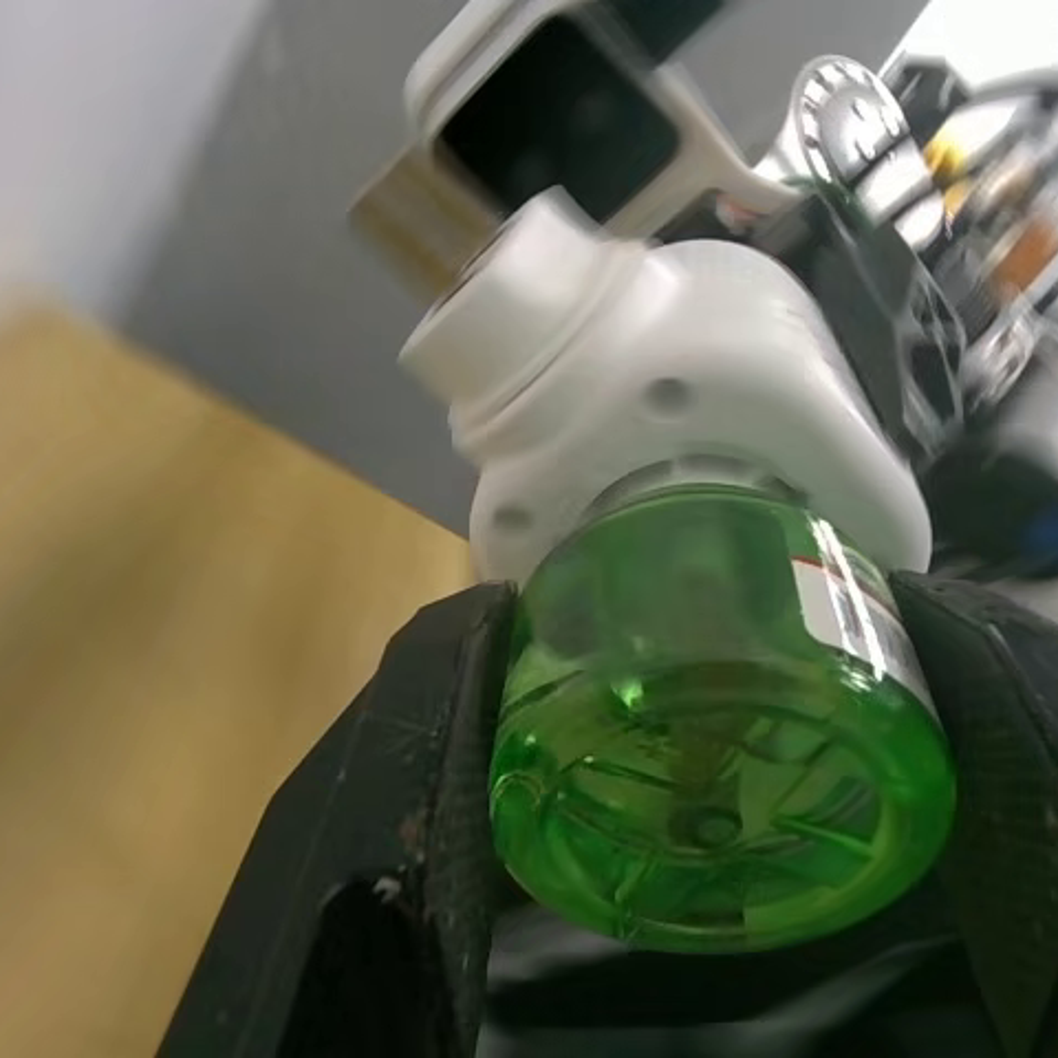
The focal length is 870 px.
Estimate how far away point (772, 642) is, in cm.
7.3
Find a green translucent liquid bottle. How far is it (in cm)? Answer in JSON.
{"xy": [721, 746], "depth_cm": 7.6}
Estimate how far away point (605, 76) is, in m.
0.163
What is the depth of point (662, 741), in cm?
7.6
